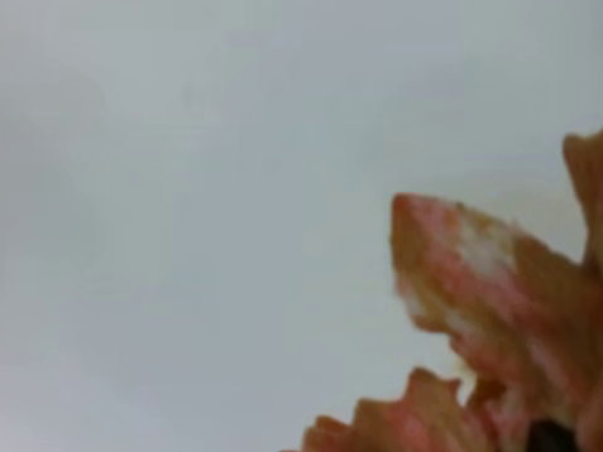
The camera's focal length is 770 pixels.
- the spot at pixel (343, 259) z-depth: 0.259 meters
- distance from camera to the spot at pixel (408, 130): 0.265 meters
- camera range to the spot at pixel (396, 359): 0.252 meters
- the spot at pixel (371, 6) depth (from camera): 0.273 meters
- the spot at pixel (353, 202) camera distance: 0.262 meters
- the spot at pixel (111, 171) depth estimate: 0.270 meters
